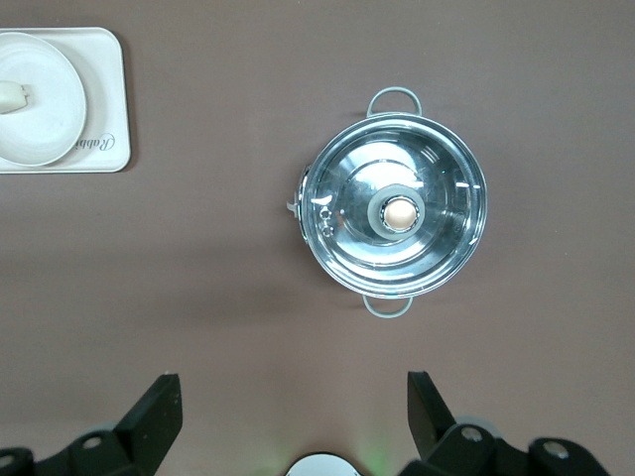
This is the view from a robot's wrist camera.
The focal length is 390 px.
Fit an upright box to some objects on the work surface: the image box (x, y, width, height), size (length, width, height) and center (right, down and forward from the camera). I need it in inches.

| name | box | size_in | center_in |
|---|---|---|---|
| silver metal pot | [288, 87, 199, 230] | [11.2, 9.4, 7.2] | [4.5, -1.1, 21.2] |

